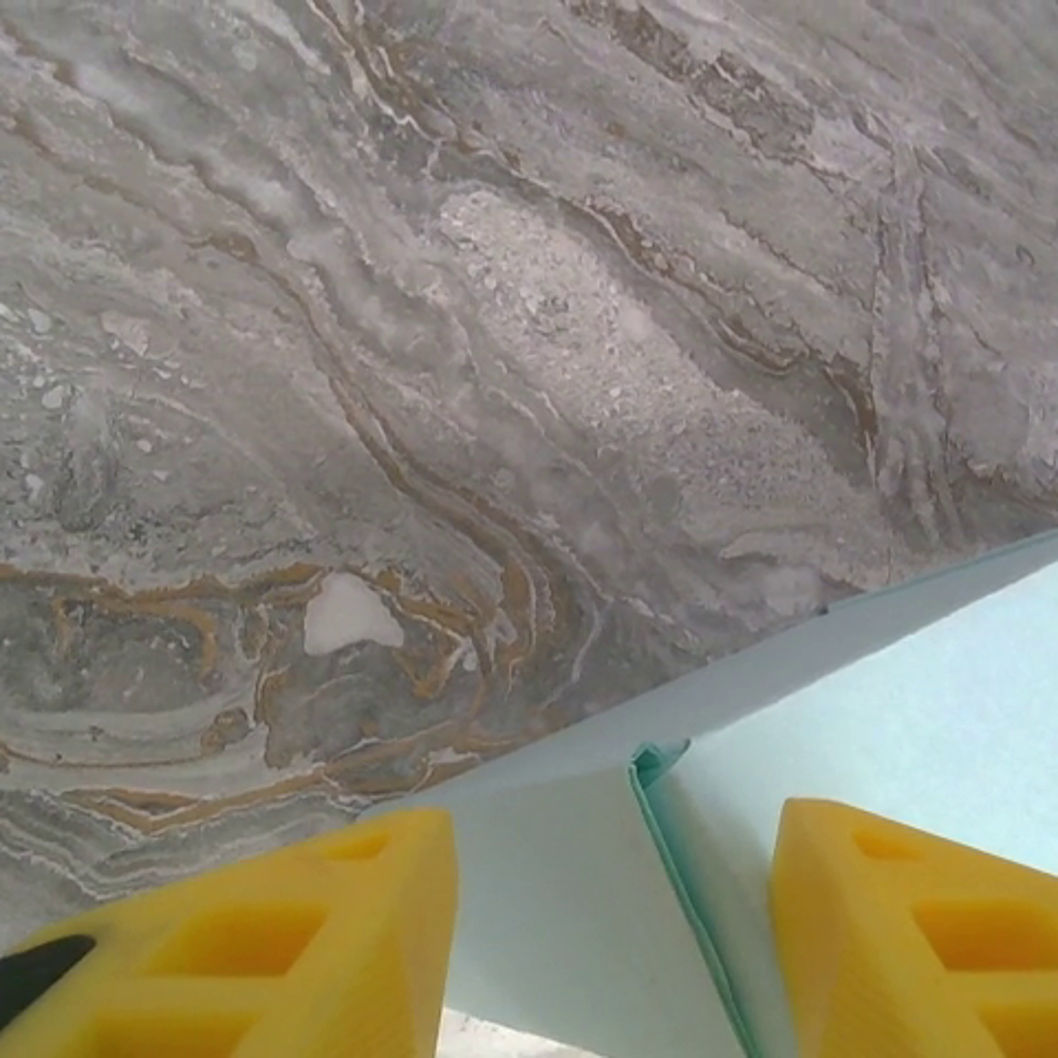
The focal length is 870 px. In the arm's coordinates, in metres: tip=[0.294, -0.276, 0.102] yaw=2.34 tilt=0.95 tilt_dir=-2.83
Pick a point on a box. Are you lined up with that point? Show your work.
Box: at (944, 728)
Where the gripper would land if it went straight down: (599, 856)
Gap right in the image ≈ 0.050 m
Gap up in the image ≈ 0.017 m
Image right, in the arm's axes = (cos(yaw), sin(yaw)) = (cos(2.34), sin(2.34)) = (-0.696, 0.718)
Image up, in the arm's axes = (-sin(yaw), cos(yaw)) = (-0.718, -0.696)
Move = gap right × image right + gap up × image up = 0.050 × (-0.696, 0.718) + 0.017 × (-0.718, -0.696) = (-0.047, 0.024) m
Goal = tip + move = (0.294, -0.276) + (-0.047, 0.024) = (0.247, -0.252) m
Length of the move = √((-0.047)² + 0.024²) = 0.053 m
Lined up (within 0.02 m)? 0.053 ≥ 0.02, so no
